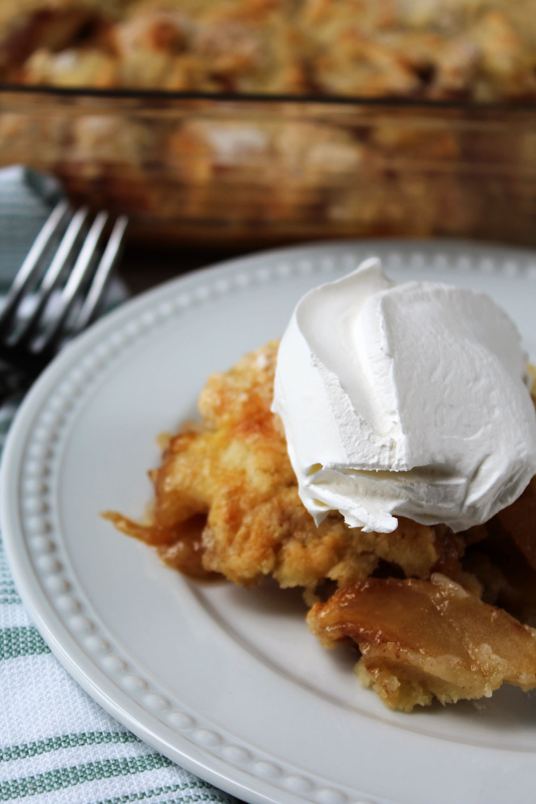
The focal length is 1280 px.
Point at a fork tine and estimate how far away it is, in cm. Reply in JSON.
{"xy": [75, 282], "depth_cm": 36.4}
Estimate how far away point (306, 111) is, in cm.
37.9
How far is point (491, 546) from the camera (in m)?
0.278
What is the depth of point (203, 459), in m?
0.286
